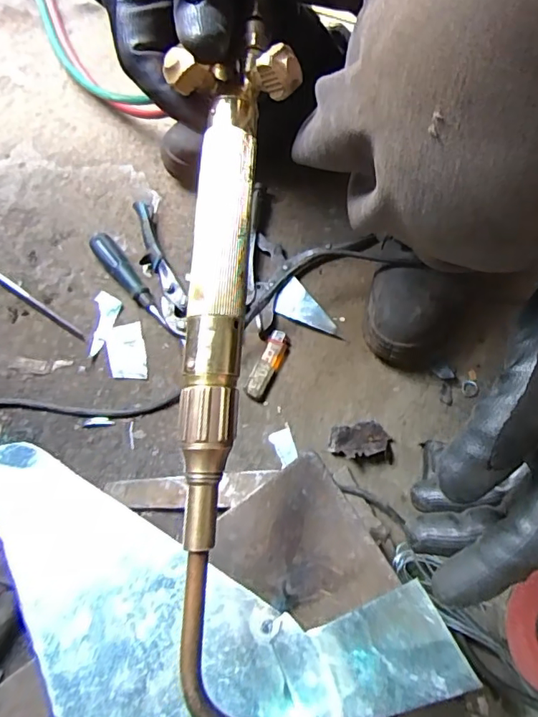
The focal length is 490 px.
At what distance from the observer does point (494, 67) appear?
12.8 cm

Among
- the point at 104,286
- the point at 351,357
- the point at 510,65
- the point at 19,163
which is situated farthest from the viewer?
the point at 19,163

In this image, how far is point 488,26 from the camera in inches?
4.91

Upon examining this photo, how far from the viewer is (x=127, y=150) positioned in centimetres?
72.2

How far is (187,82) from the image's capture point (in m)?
0.24

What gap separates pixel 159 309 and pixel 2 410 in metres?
0.19

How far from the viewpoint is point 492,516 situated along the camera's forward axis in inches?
9.55

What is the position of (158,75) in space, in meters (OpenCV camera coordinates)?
(-0.058, -0.153, 0.252)

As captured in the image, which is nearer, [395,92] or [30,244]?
[395,92]

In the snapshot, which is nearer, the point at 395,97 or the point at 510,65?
the point at 510,65

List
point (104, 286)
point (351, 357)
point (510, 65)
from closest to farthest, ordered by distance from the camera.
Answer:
1. point (510, 65)
2. point (351, 357)
3. point (104, 286)

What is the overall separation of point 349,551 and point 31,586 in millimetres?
158

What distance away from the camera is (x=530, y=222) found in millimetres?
160

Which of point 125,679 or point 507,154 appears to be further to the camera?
point 125,679

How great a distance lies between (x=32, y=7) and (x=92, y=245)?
0.58 metres

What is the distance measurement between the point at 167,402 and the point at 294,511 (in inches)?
12.73

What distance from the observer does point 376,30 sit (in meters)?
0.15

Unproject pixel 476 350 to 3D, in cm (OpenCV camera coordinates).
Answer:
(24.7, -1.2, 55.9)

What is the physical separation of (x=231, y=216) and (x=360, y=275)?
389 millimetres

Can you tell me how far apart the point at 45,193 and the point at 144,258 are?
7.88 inches

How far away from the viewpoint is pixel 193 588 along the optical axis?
23.2 centimetres

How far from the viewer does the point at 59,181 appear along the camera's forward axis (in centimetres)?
71.3

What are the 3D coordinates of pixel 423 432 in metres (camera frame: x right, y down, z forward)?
(0.171, 0.075, 0.539)
